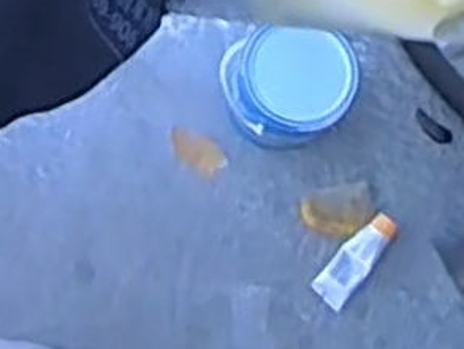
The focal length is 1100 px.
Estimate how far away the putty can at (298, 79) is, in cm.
147.4
